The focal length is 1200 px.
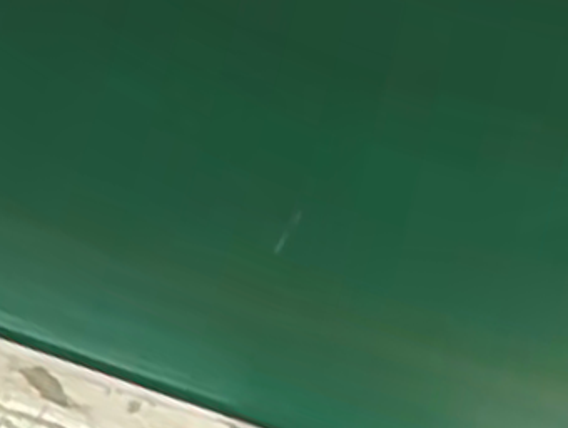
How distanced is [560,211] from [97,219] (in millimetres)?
439

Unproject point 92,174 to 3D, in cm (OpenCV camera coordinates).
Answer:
(-14.4, -2.9, 90.4)

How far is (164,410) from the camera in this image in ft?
1.181

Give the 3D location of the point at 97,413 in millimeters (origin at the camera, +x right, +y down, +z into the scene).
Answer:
(-57, 60, 360)

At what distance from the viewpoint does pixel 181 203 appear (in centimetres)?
85.6

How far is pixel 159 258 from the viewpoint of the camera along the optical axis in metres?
0.866

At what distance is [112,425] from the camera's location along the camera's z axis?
0.355 metres

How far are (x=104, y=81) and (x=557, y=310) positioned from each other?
0.391 metres

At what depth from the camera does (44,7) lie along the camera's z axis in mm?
868

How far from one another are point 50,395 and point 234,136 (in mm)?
441

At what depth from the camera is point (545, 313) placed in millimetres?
599

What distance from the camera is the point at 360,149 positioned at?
27.31 inches

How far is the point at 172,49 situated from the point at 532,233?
0.355 m

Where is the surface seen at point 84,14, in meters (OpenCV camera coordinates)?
(-0.139, -0.138, 0.849)

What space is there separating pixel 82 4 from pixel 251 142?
0.534 ft

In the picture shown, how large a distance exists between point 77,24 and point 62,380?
52.2 centimetres

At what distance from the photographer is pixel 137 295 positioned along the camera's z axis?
2.938 feet

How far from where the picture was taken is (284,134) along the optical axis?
794 millimetres
